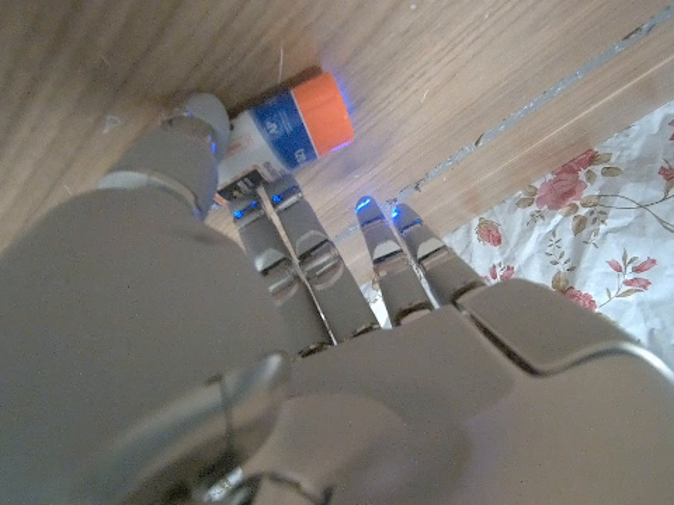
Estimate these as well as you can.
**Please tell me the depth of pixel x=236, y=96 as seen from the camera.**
124 millimeters

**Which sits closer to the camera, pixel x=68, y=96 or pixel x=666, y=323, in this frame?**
pixel x=68, y=96

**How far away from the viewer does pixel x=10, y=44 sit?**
87 millimeters

